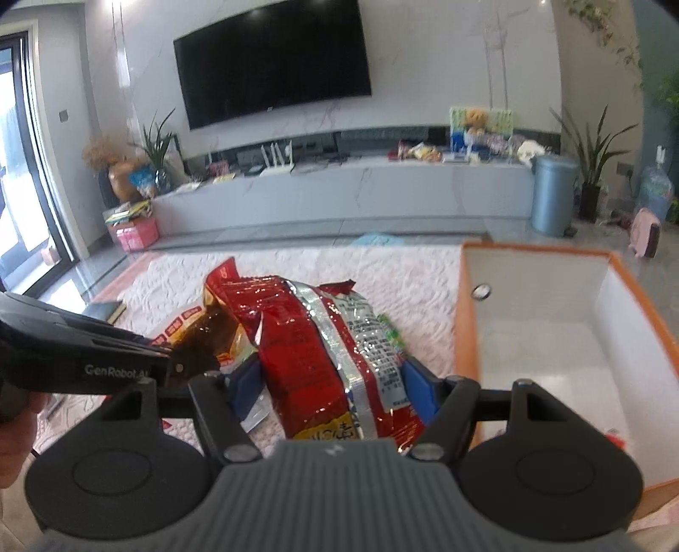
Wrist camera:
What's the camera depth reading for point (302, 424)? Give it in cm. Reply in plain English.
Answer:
In this image, the depth of point (302, 424) is roughly 11 centimeters.
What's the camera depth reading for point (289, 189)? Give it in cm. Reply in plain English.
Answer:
In this image, the depth of point (289, 189) is roughly 177 centimeters.
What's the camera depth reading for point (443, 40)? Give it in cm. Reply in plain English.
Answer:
In this image, the depth of point (443, 40) is roughly 132 centimeters.
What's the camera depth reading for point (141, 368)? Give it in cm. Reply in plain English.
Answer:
In this image, the depth of point (141, 368) is roughly 12 centimeters.
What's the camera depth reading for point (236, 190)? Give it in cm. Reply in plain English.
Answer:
In this image, the depth of point (236, 190) is roughly 183 centimeters.
